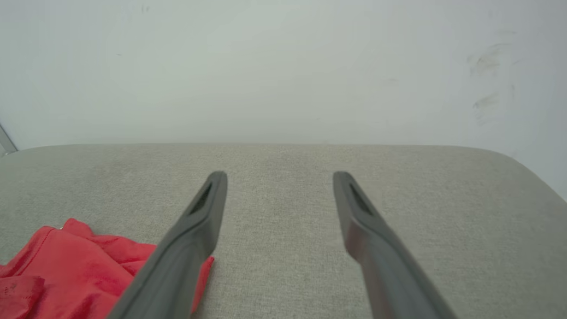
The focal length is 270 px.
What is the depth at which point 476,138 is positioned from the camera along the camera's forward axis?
2.120ft

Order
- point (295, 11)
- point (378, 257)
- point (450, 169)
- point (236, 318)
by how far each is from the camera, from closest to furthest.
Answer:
1. point (378, 257)
2. point (236, 318)
3. point (450, 169)
4. point (295, 11)

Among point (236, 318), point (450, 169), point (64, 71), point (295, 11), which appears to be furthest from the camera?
point (64, 71)

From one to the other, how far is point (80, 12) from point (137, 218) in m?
0.582

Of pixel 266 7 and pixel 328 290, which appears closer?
pixel 328 290

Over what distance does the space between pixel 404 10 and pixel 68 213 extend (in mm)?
685

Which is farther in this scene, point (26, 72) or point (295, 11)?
point (26, 72)

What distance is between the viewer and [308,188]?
1.258 ft

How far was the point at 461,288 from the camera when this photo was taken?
251 millimetres

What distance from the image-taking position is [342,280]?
26.1cm

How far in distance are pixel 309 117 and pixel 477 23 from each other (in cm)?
38.7

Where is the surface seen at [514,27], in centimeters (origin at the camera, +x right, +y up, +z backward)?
(45.3, 26.0, -51.8)

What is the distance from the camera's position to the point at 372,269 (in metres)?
0.071

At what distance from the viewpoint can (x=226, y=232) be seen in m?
0.318

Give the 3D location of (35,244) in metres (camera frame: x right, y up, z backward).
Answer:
(-0.270, -0.092, -0.270)

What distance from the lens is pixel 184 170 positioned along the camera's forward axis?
44.8 centimetres

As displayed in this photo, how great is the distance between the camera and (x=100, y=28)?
62.2 centimetres

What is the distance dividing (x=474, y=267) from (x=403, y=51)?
18.02 inches

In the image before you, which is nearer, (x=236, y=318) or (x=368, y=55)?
(x=236, y=318)

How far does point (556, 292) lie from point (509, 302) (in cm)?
5.4

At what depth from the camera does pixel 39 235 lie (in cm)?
27.8

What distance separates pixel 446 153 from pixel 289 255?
35.1cm

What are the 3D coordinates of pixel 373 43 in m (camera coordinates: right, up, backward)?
(0.191, 0.244, -0.569)
